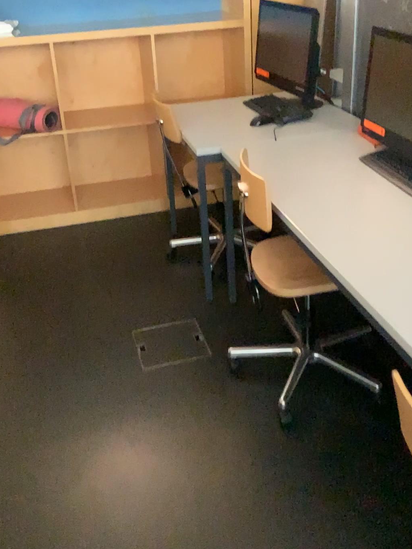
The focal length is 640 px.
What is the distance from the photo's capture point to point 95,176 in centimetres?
410

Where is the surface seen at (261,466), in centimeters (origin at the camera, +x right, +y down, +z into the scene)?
(18, 60, 206)

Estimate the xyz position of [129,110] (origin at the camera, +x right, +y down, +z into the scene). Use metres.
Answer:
(-0.46, -0.98, 3.77)

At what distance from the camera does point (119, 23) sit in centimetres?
373

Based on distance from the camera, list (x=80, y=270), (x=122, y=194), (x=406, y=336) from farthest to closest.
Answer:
(x=122, y=194) → (x=80, y=270) → (x=406, y=336)

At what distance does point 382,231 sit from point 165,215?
6.77 feet

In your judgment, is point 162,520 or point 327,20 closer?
point 162,520

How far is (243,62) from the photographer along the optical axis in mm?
3715

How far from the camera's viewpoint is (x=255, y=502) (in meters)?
1.94

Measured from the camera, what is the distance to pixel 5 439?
2.23 meters

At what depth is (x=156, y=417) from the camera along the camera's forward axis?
7.50 feet

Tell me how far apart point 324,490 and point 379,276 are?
29.0 inches

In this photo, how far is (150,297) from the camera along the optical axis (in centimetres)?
302

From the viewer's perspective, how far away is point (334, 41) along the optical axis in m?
3.48

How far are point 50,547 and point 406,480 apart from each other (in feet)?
3.43

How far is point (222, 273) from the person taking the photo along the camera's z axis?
2860 millimetres

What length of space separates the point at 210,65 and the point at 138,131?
0.62 meters

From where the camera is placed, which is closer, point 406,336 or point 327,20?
point 406,336

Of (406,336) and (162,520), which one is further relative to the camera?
(162,520)

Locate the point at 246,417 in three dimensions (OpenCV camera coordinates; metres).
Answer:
(0.14, 0.49, 2.26)

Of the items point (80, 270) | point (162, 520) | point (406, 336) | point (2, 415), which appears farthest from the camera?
point (80, 270)

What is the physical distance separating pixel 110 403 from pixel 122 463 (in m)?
0.31

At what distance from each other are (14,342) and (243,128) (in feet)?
4.44
